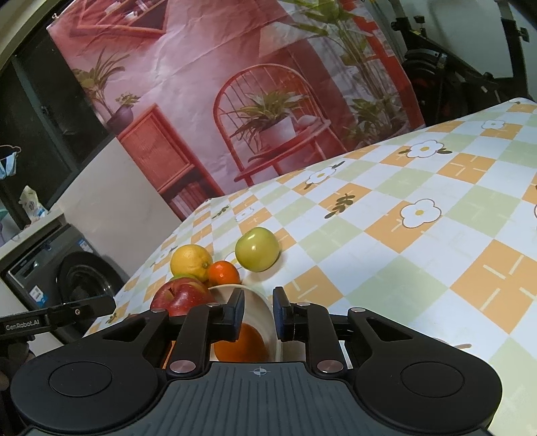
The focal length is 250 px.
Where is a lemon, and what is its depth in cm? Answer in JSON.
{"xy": [191, 259], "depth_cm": 31.1}
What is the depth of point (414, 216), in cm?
19.4
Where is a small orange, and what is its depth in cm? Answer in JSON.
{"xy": [222, 273], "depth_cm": 26.5}
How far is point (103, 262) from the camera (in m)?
1.235
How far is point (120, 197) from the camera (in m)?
1.226
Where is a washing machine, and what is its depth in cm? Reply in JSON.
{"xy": [58, 267], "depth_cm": 92.5}
